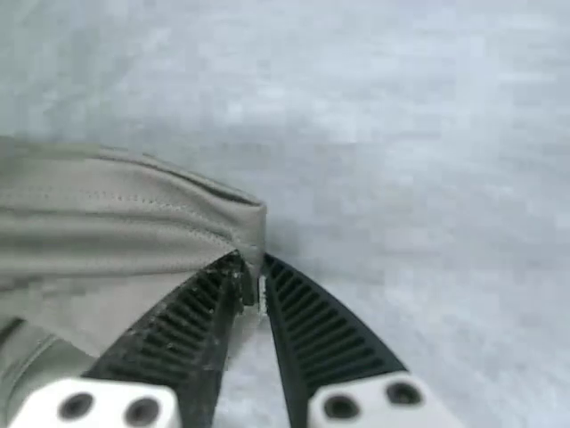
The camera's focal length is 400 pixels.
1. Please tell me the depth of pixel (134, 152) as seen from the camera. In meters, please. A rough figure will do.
0.15
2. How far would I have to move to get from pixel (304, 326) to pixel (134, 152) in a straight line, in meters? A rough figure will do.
0.10
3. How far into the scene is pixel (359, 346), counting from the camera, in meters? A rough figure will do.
0.09
